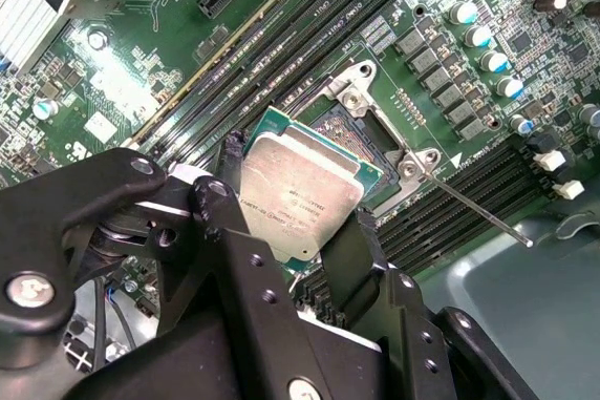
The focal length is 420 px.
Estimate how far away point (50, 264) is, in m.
0.068
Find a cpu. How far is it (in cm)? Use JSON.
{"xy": [301, 200], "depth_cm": 14.7}
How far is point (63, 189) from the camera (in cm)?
8.5
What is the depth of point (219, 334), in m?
0.075
